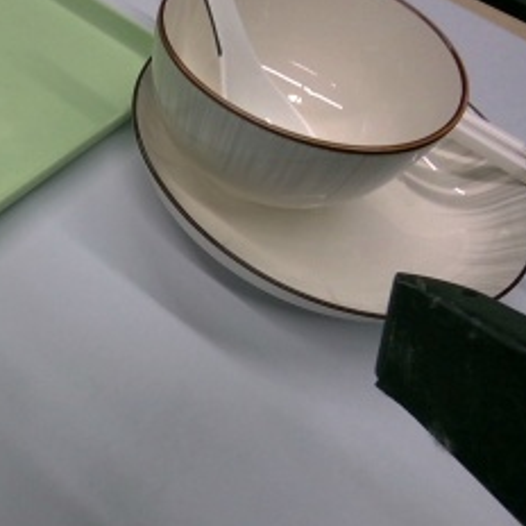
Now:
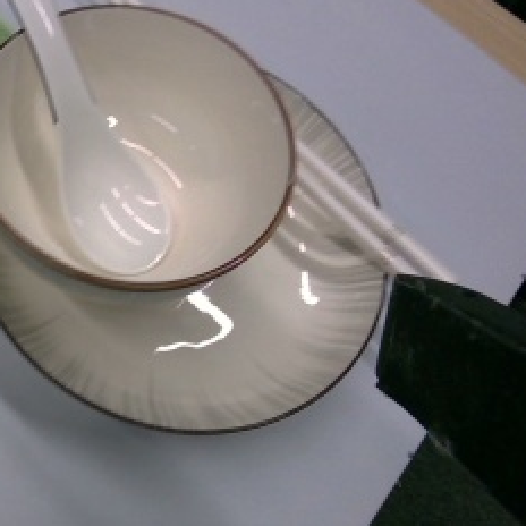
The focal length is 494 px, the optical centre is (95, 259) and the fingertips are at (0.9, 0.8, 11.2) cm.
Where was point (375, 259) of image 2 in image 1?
[517, 175]
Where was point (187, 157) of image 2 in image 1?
[331, 93]
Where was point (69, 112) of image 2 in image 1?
[230, 45]
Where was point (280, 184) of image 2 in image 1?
[453, 99]
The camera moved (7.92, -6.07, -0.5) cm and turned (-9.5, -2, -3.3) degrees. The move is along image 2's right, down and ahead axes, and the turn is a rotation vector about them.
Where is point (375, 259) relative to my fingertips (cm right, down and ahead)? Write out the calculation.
In image 1: (517, 175)
Lens distortion: small
With the camera's turn undone = (517, 175) rotated by (9.5, 2, 3.3) degrees = (573, 111)
Parallax in x = 573 − 375 = 198 px
Pixels from centre = 573 − 95 = 478 px
Depth = (focal length × move right − pixels from centre × move ahead) ÷ parallax = (494 × 7.92 − 478 × (-0.5)) ÷ 198 = (3912.48 − (-239)) ÷ 198 = 4151.48 ÷ 198 = 21.0 cm
Right of the camera = (x − centre x) × depth ÷ focal length = (375 − 95) × 21.0 ÷ 494 = 11.9 cm
Down from the camera = (y − centre y) × depth ÷ focal length = (259 − 259) × 21.0 ÷ 494 = 0.0 cm
Offset = (right, down, depth) − fingertips = (11.9, 0.0, 21.0) − (0.9, 0.8, 11.2) = (11.0, -0.8, 9.8) cm
Would closing now pinch that exact spot? no
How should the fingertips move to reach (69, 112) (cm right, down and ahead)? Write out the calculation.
In image 1: (230, 45)
Lens distortion: small
With the camera's turn undone = (230, 45) rotated by (9.5, 2, 3.3) degrees = (278, -54)
Parallax in x = 278 − 69 = 209 px
Pixels from centre = 278 − 95 = 183 px
Depth = (focal length × move right − pixels from centre × move ahead) ÷ parallax = (494 × 7.92 − 183 × (-0.5)) ÷ 209 = (3912.48 − (-91.5)) ÷ 209 = 4003.98 ÷ 209 = 19.2 cm
Right of the camera = (x − centre x) × depth ÷ focal length = (69 − 95) × 19.2 ÷ 494 = -1.0 cm
Down from the camera = (y − centre y) × depth ÷ focal length = (112 − 259) × 19.2 ÷ 494 = -5.7 cm
Offset = (right, down, depth) − fingertips = (-1.0, -5.7, 19.2) − (0.9, 0.8, 11.2) = (-1.9, -6.5, 8.0) cm
Would closing now pinch that exact spot? no
